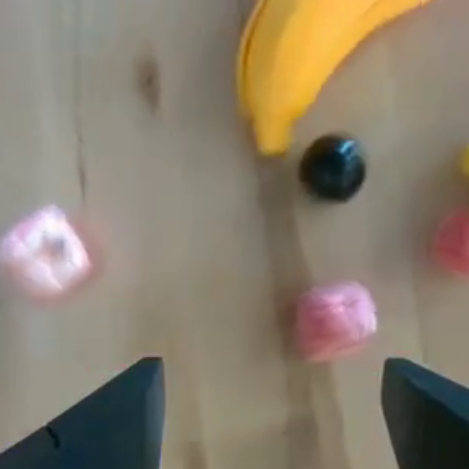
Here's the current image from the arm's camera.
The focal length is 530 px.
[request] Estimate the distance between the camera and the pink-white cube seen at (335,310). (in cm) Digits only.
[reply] 18.1
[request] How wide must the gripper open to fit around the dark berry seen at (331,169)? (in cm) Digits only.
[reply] 2.2
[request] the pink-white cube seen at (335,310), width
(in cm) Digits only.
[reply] 2.8
